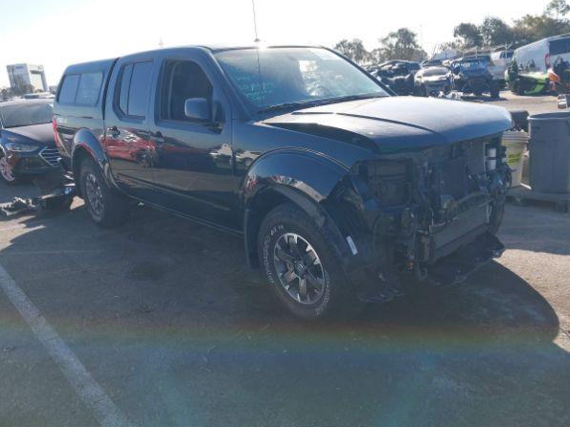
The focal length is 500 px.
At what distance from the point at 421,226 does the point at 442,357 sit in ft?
2.79

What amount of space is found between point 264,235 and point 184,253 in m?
1.96

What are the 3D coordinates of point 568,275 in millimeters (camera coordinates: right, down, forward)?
(2388, 520, 4197)

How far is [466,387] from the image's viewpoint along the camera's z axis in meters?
2.90

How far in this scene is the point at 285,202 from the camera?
3.66 m

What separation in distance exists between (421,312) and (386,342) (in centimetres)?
50

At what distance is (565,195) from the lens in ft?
19.2

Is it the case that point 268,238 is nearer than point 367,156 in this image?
No

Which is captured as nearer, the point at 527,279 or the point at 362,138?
the point at 362,138

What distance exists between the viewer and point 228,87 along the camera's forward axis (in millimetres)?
4019

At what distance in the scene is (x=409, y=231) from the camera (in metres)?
3.14

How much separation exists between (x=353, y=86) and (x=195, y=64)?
4.80 ft

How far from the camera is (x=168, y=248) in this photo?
18.5ft

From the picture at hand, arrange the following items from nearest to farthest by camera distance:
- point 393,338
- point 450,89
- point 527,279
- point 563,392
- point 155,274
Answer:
point 563,392 → point 393,338 → point 527,279 → point 155,274 → point 450,89

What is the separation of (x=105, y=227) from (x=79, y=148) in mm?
1055

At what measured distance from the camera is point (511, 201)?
6.34 meters

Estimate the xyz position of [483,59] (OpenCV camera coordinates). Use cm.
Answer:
(888, -689, 2231)

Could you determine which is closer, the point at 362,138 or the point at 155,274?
the point at 362,138

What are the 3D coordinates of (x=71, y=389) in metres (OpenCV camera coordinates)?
(-1.35, 1.11, 3.18)

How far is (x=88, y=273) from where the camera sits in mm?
5091

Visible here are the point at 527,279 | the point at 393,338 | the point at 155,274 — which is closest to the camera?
the point at 393,338

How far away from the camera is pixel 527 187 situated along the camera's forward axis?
643 centimetres

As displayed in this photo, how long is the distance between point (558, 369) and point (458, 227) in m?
1.10
